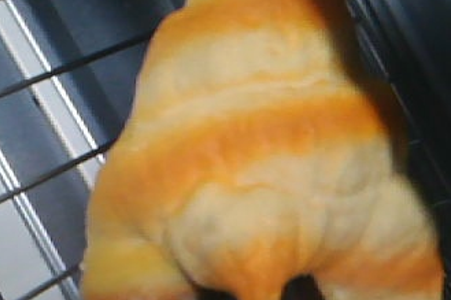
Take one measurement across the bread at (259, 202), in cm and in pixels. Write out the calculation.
Physical size ≈ 6.7 cm
Endpoints: (82, 295), (403, 128)
Apparent size = √((403 - 82)² + (295 - 128)²) = 362 px
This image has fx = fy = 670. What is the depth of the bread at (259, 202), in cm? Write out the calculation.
Distance = focal length × physical size / apparent size = 670 × 6.7 / 362 = 12.4 cm
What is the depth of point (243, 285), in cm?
10.5
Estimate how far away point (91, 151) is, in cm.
21.0
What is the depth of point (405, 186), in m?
0.124
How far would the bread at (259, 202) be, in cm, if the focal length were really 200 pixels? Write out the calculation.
Distance = focal length × physical size / apparent size = 200 × 6.7 / 362 = 3.7 cm
